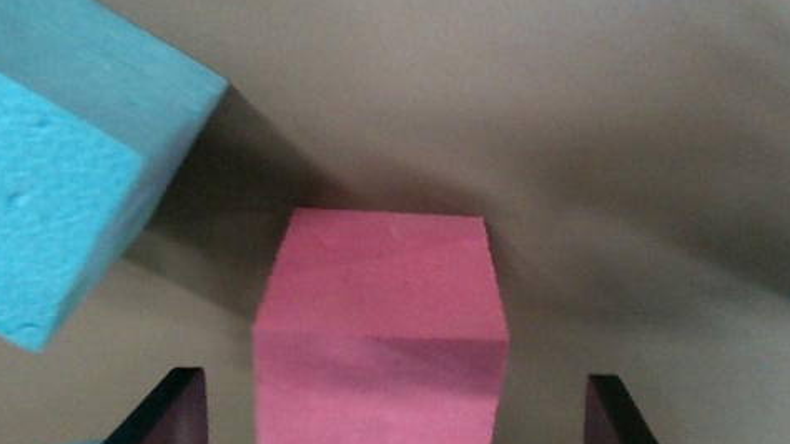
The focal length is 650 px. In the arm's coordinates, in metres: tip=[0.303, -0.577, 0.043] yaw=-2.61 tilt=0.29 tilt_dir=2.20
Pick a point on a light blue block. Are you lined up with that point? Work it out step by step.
Light blue block: at (17, 165)
Where the gripper would land: (397, 407)
Gap right in the picture ≈ -0.072 m
Gap up in the picture ≈ 0.073 m
Picture right, in the arm's axes = (cos(yaw), sin(yaw)) = (cos(-2.61), sin(-2.61)) = (-0.862, -0.507)
Picture up, in the arm's axes = (-sin(yaw), cos(yaw)) = (0.507, -0.862)
Move = gap right · picture right + gap up · picture up = -0.072 · (-0.862, -0.507) + 0.073 · (0.507, -0.862) = (0.099, -0.026) m
Target = tip + move = (0.303, -0.577) + (0.099, -0.026) = (0.402, -0.603) m
Length of the move = √(0.099² + (-0.026)²) = 0.102 m
Lined up (within 0.02 m)? 0.102 ≥ 0.02, so no
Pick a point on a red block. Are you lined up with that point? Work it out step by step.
Red block: at (380, 361)
Where the gripper would land: (397, 407)
Gap right in the picture ≈ -0.003 m
Gap up in the picture ≈ 0.020 m
Picture right, in the arm's axes = (cos(yaw), sin(yaw)) = (cos(-2.61), sin(-2.61)) = (-0.862, -0.507)
Picture up, in the arm's axes = (-sin(yaw), cos(yaw)) = (0.507, -0.862)
Move = gap right · picture right + gap up · picture up = -0.003 · (-0.862, -0.507) + 0.020 · (0.507, -0.862) = (0.013, -0.016) m
Target = tip + move = (0.303, -0.577) + (0.013, -0.016) = (0.316, -0.593) m
Length of the move = √(0.013² + (-0.016)²) = 0.021 m
Lined up (within 0.02 m)? 0.021 ≥ 0.02, so no
